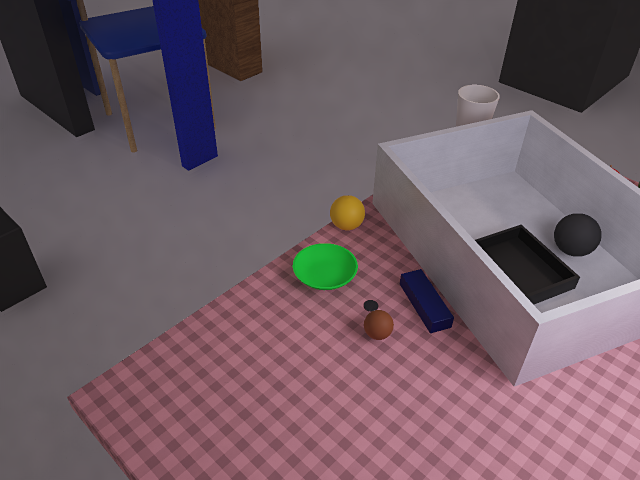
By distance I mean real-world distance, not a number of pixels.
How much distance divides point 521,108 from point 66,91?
2157mm

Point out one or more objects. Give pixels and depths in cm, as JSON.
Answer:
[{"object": "ball", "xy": [378, 325], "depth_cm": 74.4}]

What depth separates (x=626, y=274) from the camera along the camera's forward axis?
0.864 m

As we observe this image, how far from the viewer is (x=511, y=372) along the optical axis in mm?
714

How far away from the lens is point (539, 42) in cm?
284.2

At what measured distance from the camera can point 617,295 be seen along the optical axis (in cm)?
67.1

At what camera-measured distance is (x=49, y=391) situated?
1.630 metres

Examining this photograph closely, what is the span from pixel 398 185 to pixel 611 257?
0.351 meters

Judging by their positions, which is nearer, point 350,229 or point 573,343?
point 573,343

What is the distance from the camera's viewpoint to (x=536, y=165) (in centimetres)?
100.6

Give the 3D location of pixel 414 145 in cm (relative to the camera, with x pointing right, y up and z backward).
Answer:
(15.3, 15.3, -92.9)

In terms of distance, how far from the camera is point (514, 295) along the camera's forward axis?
0.669 metres

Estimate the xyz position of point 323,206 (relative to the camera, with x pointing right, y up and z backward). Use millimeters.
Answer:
(14, 133, -2279)

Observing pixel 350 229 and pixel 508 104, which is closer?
pixel 350 229

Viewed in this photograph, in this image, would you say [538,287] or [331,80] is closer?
[538,287]

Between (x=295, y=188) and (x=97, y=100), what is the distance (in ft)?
4.136

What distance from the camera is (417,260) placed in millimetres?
883

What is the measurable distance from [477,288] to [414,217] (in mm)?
164
